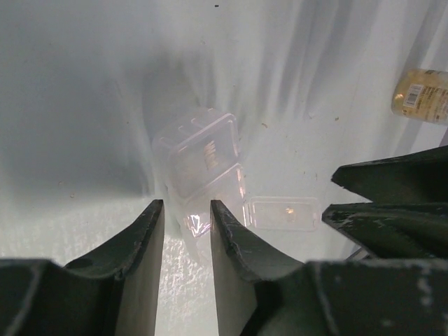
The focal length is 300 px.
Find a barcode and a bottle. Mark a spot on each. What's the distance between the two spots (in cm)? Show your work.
Barcode: pixel (415, 90), depth ≈ 30.3 cm
Bottle: pixel (437, 96), depth ≈ 29.1 cm
Gap across the image ≈ 1.6 cm
Depth gap = 30.3 - 29.1 = 1.2 cm
Straight-line distance = √(gap across the image² + depth gap²) = √(1.6² + 1.2²) = 2.0 cm
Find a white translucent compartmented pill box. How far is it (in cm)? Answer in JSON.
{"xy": [199, 167], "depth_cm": 13.9}
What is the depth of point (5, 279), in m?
0.033
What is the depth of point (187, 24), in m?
0.130
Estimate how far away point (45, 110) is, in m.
0.107
